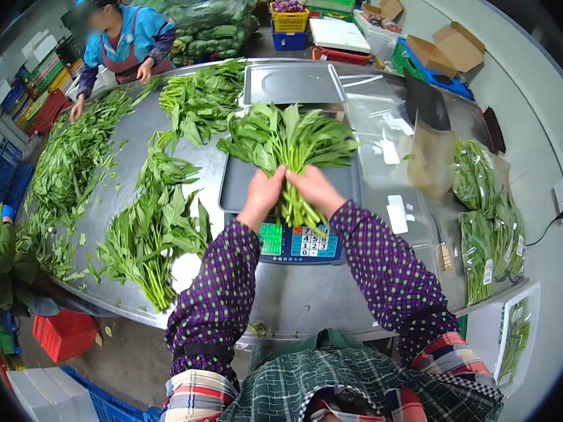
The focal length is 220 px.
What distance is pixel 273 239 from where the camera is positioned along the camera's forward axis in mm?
526

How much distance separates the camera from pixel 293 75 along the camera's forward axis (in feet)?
2.230

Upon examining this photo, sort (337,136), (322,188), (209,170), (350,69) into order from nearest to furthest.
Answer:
(322,188) → (337,136) → (209,170) → (350,69)

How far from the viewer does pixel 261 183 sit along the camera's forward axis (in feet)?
1.341

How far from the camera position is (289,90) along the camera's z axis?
0.662m

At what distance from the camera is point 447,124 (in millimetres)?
756

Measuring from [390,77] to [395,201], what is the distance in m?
0.741

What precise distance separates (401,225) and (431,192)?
221 millimetres

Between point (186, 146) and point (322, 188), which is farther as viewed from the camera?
point (186, 146)

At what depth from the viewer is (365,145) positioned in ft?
2.261

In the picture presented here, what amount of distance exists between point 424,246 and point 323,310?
0.384 metres

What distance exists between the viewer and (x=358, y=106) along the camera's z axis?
2.540 ft

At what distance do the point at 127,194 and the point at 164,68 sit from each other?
31.73 inches

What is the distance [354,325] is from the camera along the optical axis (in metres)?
0.512

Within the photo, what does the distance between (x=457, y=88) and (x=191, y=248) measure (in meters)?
1.747

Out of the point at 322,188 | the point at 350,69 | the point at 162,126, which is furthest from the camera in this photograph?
the point at 350,69

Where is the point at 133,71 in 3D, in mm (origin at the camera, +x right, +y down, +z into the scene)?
(-779, -725, 752)

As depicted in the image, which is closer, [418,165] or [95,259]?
[95,259]

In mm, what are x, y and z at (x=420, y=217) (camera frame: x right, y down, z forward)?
(473, 24, 627)

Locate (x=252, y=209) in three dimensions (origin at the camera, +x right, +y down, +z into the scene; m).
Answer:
(-0.050, -0.003, 0.375)

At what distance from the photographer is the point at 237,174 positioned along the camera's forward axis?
0.516 metres

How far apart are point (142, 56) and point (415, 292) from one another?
1384 mm
